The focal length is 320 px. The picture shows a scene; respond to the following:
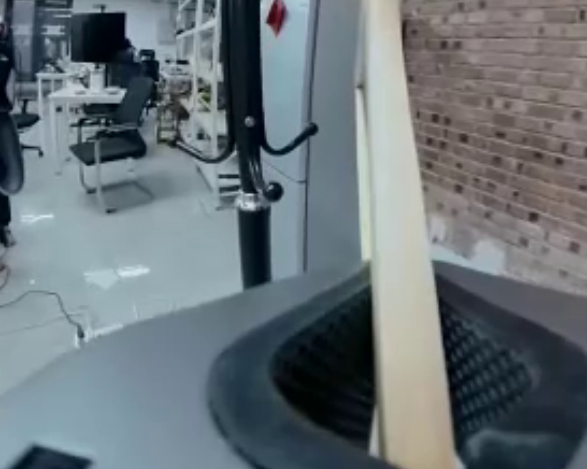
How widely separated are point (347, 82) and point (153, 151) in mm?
3323

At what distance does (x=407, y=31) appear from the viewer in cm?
131.4

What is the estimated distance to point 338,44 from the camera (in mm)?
1173

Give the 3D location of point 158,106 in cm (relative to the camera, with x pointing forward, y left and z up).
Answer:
(435.1, 195.8, 162.7)

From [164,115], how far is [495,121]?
14.300ft

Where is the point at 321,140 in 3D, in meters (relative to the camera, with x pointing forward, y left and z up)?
(1.356, -0.109, 0.390)

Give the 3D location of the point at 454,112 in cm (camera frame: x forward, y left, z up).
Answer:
(122.0, -69.2, 50.1)

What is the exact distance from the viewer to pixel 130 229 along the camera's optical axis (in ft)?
7.786

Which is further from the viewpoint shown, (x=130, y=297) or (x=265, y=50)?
(x=130, y=297)

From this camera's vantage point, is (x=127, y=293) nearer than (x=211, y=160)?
No

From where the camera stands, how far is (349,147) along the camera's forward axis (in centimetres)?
145.5

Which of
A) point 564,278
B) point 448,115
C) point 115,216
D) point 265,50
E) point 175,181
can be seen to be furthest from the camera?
point 175,181

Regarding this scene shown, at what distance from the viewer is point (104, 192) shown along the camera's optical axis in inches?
113.21

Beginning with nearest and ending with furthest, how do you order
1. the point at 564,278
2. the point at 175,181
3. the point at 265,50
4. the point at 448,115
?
the point at 564,278 → the point at 448,115 → the point at 265,50 → the point at 175,181

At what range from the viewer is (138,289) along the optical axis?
184.2 centimetres

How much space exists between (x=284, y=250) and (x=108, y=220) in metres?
1.544

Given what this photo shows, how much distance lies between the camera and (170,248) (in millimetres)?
2197

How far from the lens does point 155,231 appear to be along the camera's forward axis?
7.774 feet

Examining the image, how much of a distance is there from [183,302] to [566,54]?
2022mm

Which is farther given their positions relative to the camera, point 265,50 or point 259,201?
point 265,50

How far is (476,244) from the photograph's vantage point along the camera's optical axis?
1.329 metres

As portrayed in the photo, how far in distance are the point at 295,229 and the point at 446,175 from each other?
2.387 ft

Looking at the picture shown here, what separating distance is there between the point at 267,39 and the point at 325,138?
560 millimetres
